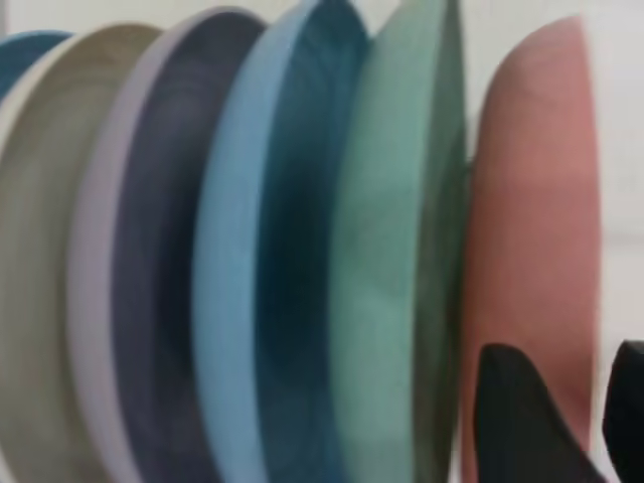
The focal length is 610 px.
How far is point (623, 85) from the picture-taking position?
22.9 centimetres

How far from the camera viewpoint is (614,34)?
0.229 meters

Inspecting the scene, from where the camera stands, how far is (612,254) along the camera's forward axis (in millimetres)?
233

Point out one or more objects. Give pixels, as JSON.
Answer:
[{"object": "pink plate", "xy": [533, 201]}]

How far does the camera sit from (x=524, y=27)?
241mm

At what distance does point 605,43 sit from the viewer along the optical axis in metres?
0.229

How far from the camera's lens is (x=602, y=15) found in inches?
9.04

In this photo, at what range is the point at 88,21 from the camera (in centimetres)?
32.0
